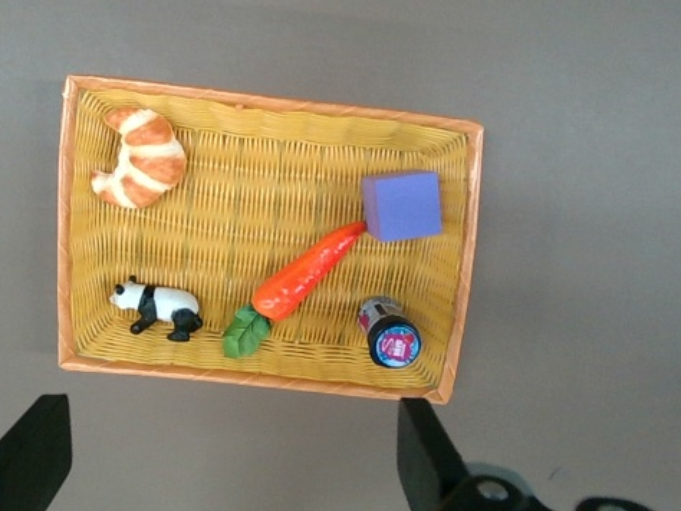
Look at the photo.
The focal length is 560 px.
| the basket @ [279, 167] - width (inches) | 10.9 |
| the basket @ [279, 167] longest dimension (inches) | 15.5 |
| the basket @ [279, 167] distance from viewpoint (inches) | 22.9 |
